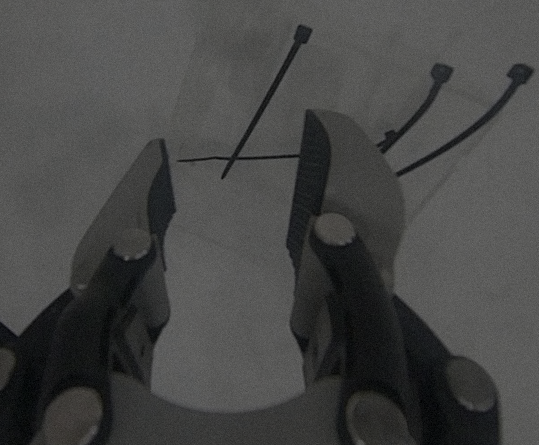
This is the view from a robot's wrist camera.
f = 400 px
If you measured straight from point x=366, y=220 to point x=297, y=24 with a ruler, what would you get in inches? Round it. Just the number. 4
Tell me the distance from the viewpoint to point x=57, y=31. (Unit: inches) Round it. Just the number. 6
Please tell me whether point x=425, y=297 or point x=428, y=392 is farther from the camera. point x=425, y=297
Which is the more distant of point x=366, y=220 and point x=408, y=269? point x=408, y=269
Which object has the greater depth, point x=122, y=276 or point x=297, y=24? point x=297, y=24
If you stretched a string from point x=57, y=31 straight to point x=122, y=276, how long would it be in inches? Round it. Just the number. 5
